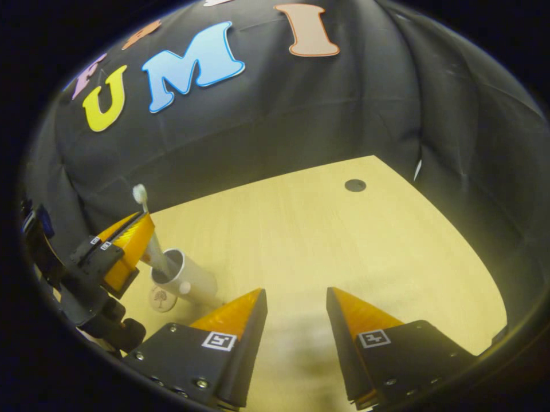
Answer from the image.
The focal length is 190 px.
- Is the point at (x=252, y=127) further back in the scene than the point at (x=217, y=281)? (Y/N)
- Y
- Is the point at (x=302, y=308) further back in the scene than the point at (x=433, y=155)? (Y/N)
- N
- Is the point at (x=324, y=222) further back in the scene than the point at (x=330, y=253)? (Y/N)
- Y
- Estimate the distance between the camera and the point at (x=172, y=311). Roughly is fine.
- ~10 inches
